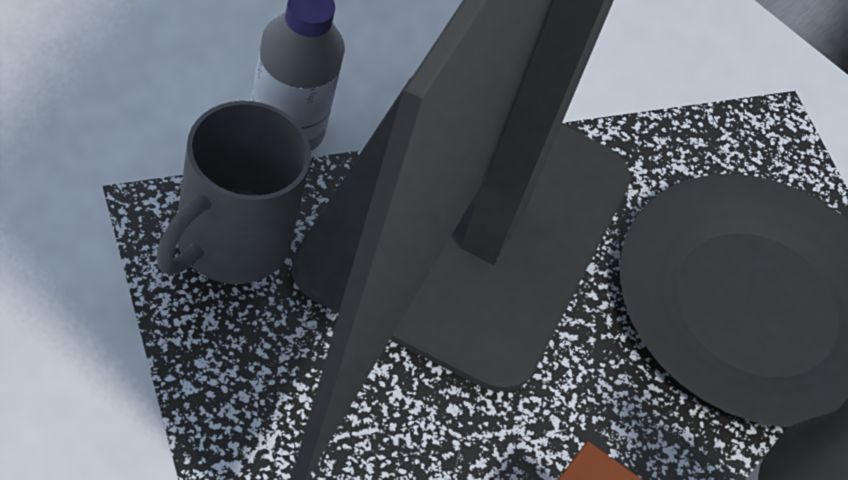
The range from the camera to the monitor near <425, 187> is 76.9 centimetres.
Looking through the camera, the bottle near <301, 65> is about 104.8 centimetres away.
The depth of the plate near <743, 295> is 112.2 centimetres.
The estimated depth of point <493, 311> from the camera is 106.8 centimetres.
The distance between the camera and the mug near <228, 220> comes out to 99.8 centimetres.
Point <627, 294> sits 108.9 centimetres from the camera.
